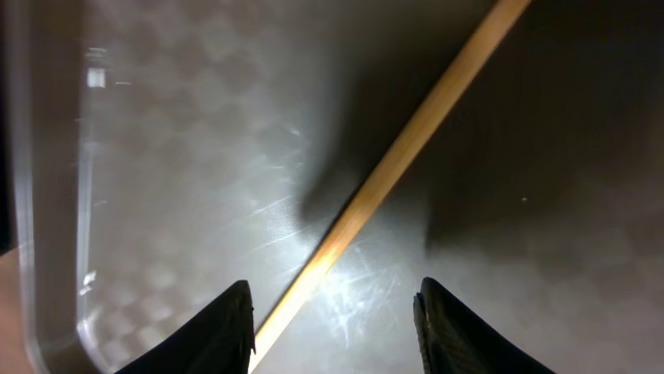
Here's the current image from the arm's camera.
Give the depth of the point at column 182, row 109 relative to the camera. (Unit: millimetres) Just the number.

117

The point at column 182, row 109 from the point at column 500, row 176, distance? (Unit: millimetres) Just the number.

107

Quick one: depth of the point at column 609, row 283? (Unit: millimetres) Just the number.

105

